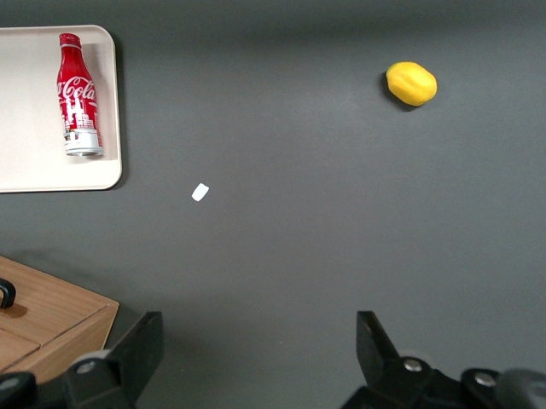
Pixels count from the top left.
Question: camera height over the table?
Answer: It's 55.1 cm up.

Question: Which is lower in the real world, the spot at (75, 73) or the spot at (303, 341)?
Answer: It's the spot at (303, 341).

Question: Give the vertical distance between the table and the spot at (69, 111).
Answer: Its height is 4.4 cm.

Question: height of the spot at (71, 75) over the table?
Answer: It's 4.5 cm up.

